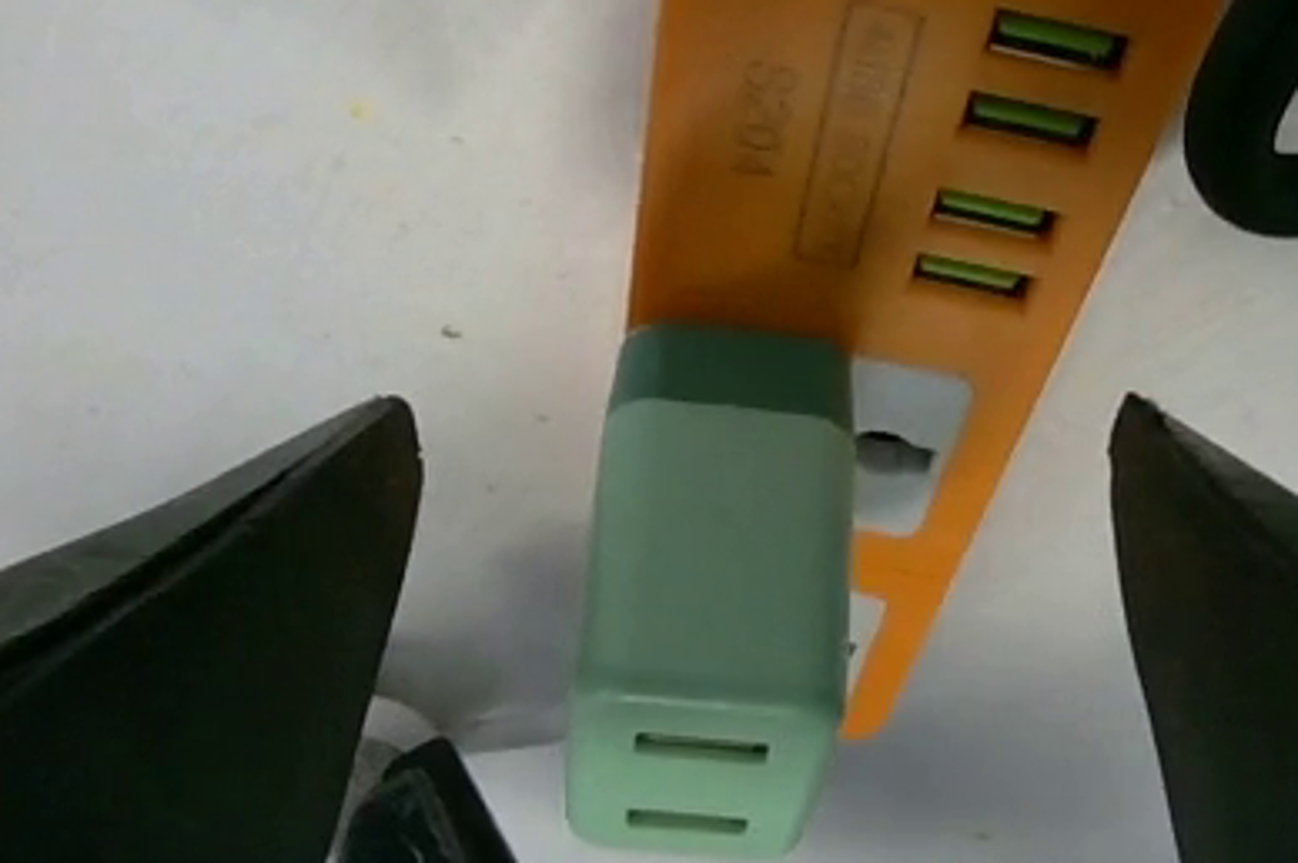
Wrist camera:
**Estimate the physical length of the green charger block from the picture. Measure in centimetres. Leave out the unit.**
5.9

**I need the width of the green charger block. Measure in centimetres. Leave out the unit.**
2.6

